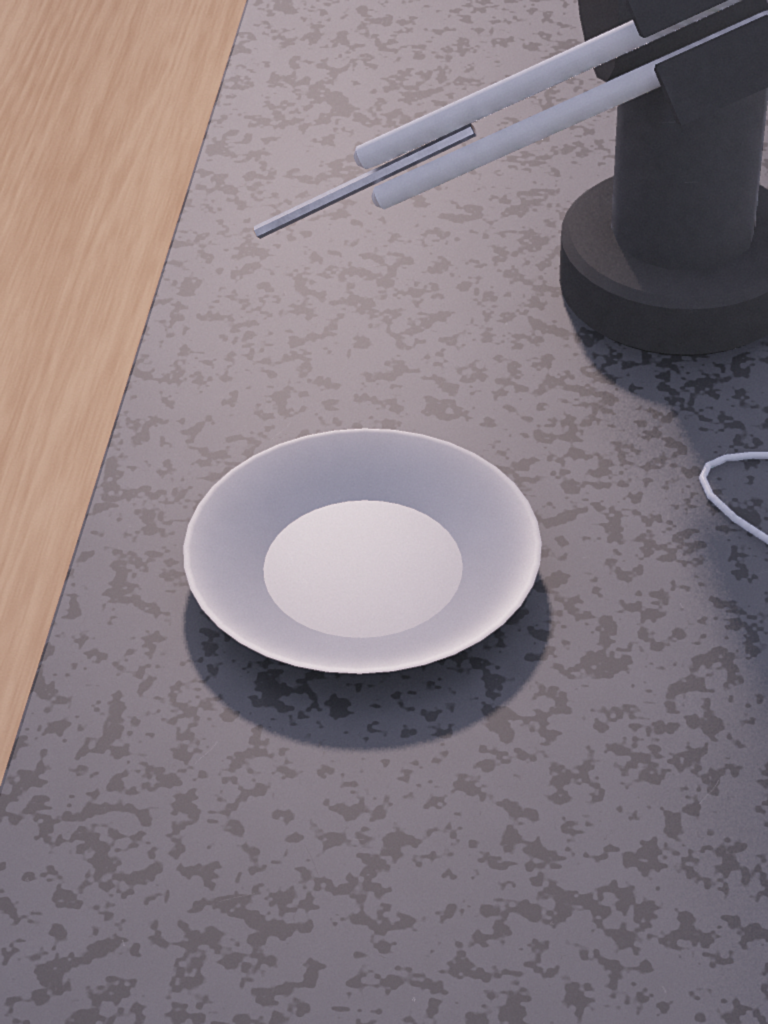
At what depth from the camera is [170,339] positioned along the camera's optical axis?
1.19m

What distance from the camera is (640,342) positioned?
3.821ft

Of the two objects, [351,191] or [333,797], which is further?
[333,797]

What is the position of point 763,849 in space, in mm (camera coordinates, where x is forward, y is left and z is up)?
(944, -146, -130)

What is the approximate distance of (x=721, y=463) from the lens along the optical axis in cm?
110.9

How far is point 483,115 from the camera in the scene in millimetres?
624

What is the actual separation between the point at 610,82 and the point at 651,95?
1.642 ft

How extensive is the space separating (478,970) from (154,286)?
1526 millimetres

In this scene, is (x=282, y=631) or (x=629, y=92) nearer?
(x=629, y=92)

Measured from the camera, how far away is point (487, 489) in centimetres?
107.9

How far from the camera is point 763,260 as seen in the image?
1165mm

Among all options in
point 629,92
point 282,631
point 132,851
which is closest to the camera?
point 629,92

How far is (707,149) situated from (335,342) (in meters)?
0.20

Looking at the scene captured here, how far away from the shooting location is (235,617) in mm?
1022

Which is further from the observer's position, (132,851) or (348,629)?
(348,629)

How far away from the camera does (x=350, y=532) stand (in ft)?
3.53

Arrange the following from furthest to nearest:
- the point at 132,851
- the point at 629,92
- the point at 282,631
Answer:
the point at 282,631 > the point at 132,851 > the point at 629,92

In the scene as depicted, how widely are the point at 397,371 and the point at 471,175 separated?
0.17m

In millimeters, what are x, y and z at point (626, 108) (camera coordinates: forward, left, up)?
(1124, -111, 185)

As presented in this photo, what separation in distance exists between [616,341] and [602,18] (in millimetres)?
165

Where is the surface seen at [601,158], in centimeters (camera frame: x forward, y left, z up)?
(129.3, -11.5, 18.6)

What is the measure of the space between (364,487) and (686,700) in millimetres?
183

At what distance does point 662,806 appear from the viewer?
96.1cm
